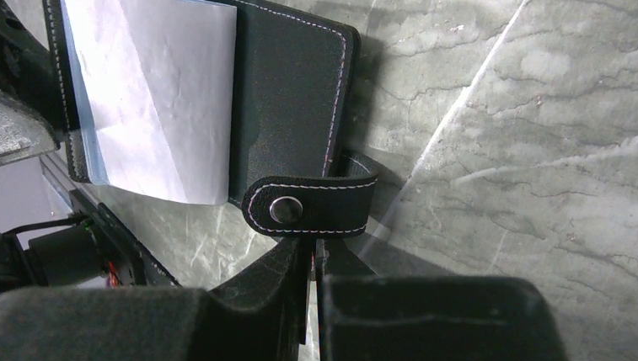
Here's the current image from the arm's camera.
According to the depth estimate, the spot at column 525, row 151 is 92 millimetres from the camera.
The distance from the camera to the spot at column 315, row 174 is 136 millimetres.
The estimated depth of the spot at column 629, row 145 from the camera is 77 millimetres.
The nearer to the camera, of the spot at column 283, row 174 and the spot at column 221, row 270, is the spot at column 283, row 174.
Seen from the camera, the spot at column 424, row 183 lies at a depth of 116 millimetres.
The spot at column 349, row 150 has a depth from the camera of 134 millimetres.
